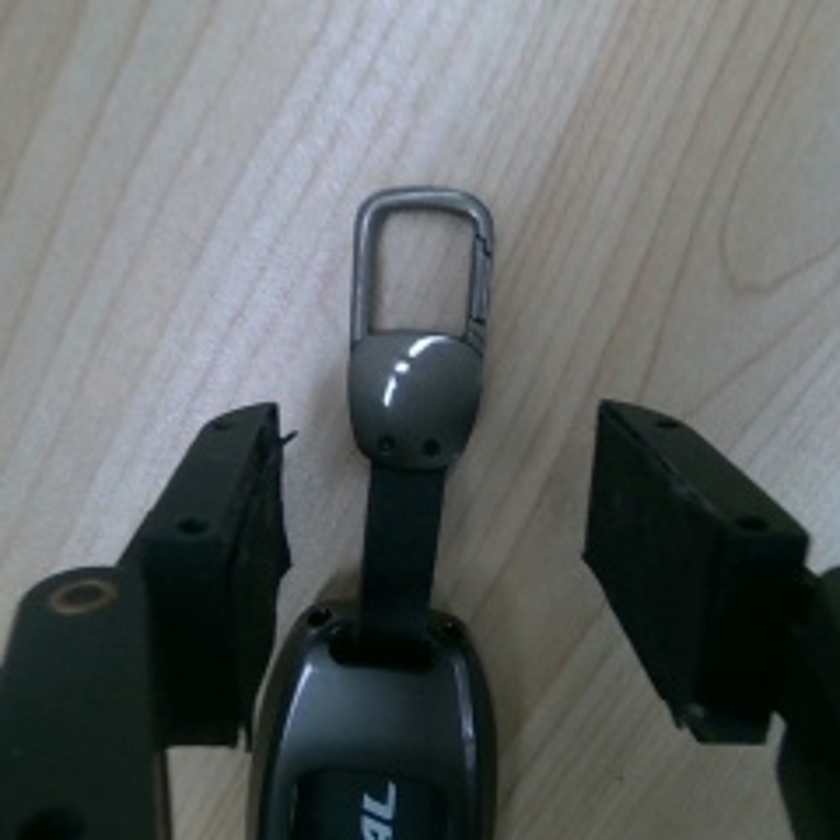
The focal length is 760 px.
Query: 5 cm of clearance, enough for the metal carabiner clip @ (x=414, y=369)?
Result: yes
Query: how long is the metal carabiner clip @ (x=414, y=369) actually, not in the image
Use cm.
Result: ~4.4 cm
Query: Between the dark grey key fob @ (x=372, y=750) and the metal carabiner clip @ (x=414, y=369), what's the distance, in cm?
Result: ~5.9 cm
